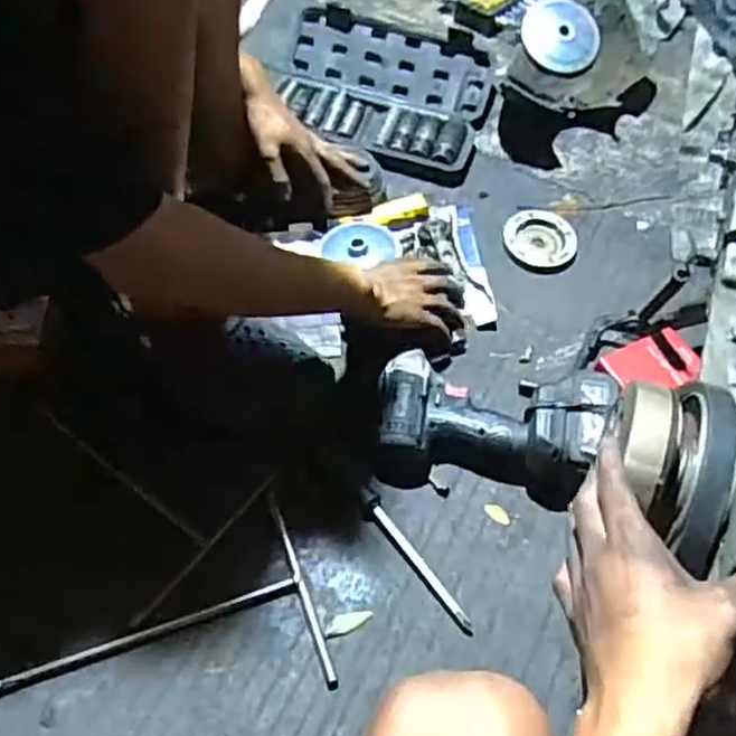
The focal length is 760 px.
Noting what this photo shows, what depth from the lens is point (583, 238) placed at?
970mm

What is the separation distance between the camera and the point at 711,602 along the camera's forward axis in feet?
1.249

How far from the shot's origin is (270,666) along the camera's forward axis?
68.4 centimetres

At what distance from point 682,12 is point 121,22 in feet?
2.955

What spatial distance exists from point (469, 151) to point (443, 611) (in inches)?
23.24

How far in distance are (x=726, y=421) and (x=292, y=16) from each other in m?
0.852

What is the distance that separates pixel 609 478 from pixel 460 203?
59.8 cm

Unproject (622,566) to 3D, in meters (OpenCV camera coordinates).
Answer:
(0.136, 0.106, 0.403)

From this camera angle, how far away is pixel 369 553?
74.4cm

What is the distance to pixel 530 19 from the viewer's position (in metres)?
1.059

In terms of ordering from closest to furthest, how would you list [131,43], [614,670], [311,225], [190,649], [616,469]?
1. [614,670]
2. [616,469]
3. [131,43]
4. [190,649]
5. [311,225]

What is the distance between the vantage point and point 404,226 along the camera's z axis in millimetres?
951

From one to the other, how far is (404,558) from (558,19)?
0.772 meters

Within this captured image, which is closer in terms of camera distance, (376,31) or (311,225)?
(311,225)

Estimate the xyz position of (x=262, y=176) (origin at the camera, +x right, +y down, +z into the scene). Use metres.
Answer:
(-0.121, -0.220, 0.886)

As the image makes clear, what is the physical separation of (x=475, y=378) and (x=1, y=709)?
55.5cm

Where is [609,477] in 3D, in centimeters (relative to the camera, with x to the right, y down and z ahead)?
(14.3, 6.4, 44.7)

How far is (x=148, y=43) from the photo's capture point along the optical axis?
1.816 feet

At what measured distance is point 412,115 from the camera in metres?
1.032

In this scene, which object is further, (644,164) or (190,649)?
(644,164)

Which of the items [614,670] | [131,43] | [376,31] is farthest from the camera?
[376,31]

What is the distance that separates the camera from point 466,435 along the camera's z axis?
0.763 m

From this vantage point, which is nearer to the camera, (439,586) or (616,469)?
(616,469)
